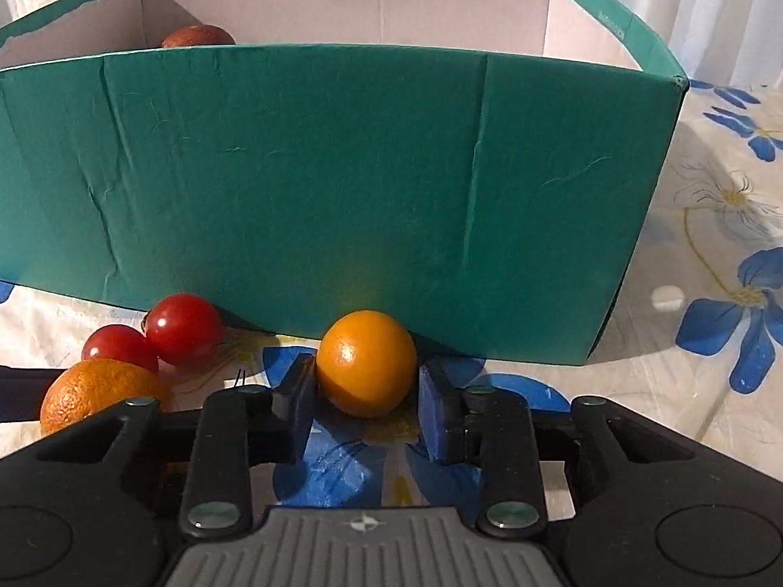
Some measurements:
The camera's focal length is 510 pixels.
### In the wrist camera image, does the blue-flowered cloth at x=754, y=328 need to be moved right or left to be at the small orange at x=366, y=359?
left

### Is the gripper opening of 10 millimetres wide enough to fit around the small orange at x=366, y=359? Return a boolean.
false

